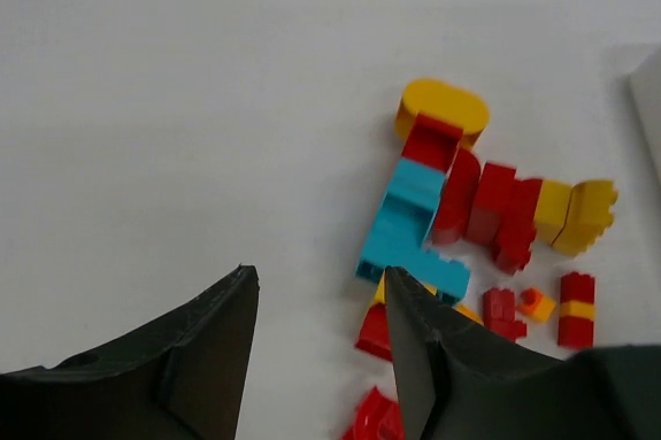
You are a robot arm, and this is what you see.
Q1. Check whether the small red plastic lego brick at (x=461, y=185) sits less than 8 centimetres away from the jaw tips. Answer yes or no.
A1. No

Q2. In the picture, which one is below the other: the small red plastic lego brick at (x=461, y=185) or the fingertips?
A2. The fingertips

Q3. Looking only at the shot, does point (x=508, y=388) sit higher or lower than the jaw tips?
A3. Lower

